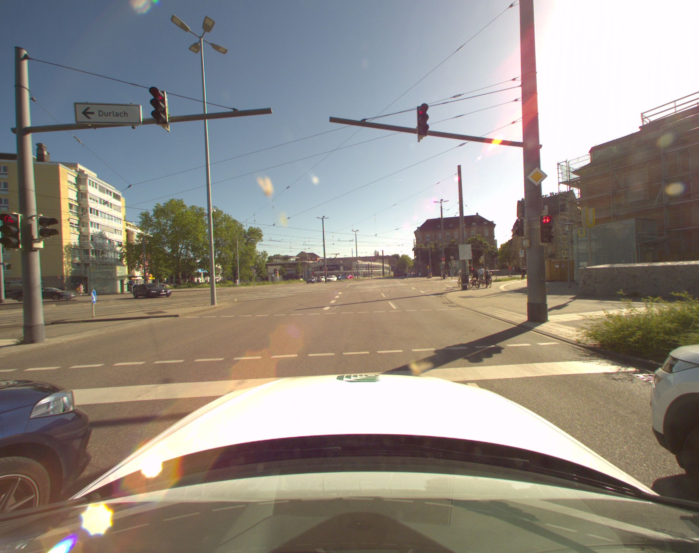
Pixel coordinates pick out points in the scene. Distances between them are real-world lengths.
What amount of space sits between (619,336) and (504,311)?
17.8ft

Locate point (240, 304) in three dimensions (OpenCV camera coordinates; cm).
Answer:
(-667, 168, 1533)

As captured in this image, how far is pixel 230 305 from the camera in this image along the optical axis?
47.5 ft

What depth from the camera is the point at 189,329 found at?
312 inches

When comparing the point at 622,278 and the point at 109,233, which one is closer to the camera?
the point at 622,278

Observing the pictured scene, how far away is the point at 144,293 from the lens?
25873 millimetres

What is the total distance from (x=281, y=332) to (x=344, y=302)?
8016mm

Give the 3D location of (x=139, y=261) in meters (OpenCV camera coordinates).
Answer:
(-43.44, -2.62, 52.91)

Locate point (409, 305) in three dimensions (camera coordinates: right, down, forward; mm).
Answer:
(2760, 1512, 13069)

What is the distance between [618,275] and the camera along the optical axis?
1180cm

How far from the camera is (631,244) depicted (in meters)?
17.0

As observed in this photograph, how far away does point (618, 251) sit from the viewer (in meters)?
17.6

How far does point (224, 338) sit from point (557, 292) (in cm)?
1697

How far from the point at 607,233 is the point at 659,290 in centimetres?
967

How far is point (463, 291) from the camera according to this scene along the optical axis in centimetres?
1978

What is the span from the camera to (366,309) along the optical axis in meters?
11.8

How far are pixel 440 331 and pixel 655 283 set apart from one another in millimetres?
10827

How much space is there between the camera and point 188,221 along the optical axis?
53.5 meters

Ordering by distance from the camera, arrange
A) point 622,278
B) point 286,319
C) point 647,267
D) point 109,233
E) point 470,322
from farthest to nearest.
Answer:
point 109,233
point 622,278
point 647,267
point 286,319
point 470,322

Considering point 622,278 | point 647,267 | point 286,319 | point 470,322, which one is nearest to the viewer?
point 470,322

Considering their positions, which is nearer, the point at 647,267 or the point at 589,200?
the point at 647,267

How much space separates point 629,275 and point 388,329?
1191 cm

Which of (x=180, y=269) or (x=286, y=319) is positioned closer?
(x=286, y=319)
